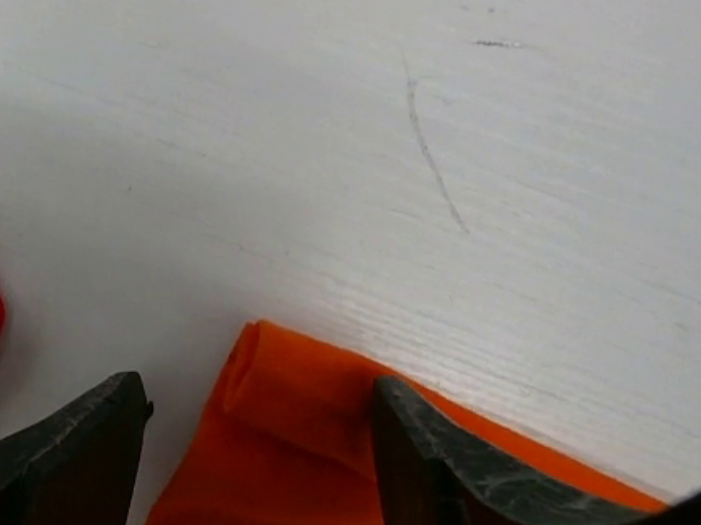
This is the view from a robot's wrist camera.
Say which is more distant from the camera: the spot at (602,85) or the spot at (372,457). Use a full sentence. Of the pair the spot at (602,85) and the spot at (372,457), the one farther out is the spot at (602,85).
What depth does the camera see the spot at (555,116) at? Measure in mm. Use a full sentence. Along the camera's viewing axis, the spot at (555,116) is 171 millimetres out.
what is distance of the spot at (540,85) to the camera
Measure in mm. Use a full sentence. The spot at (540,85) lies at roughly 171 millimetres from the camera.
Order the spot at (634,150) and the spot at (194,343) by distance to the camera: which is closest? Use a full sentence. Between the spot at (634,150) and the spot at (194,343), the lens is nearest to the spot at (194,343).
